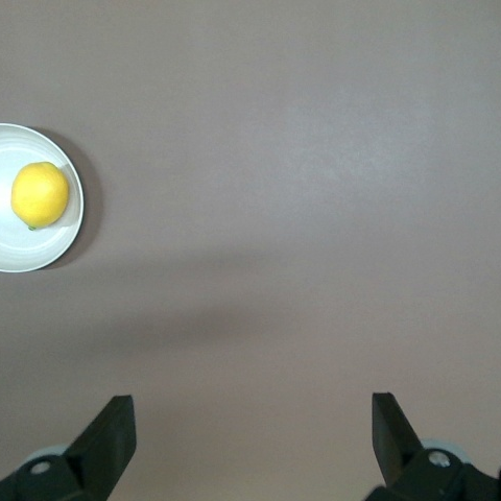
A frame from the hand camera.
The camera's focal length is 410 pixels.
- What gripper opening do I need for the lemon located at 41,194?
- 7.7 centimetres.
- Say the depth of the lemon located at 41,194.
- 49.9 centimetres.
